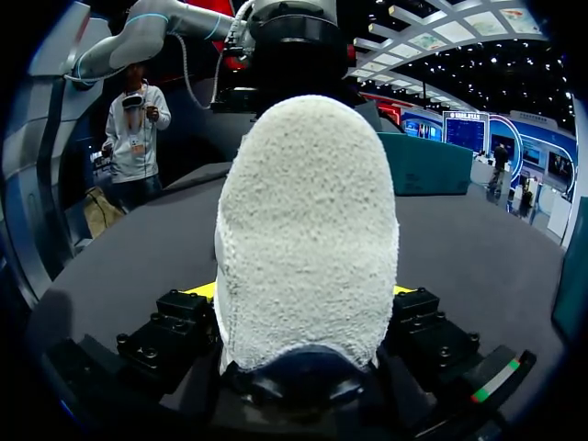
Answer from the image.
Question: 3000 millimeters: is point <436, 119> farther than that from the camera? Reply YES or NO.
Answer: YES

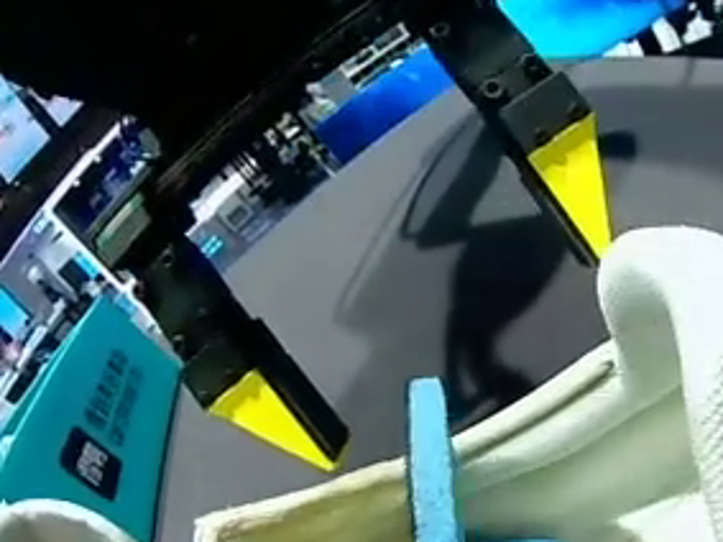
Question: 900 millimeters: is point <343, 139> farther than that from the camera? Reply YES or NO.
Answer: YES

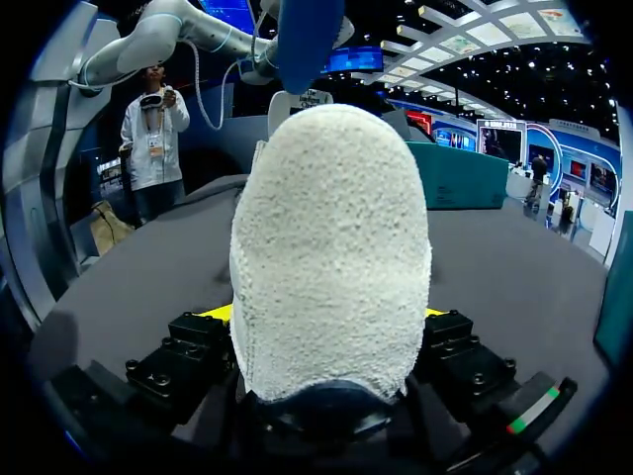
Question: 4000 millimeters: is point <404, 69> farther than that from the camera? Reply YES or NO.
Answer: YES

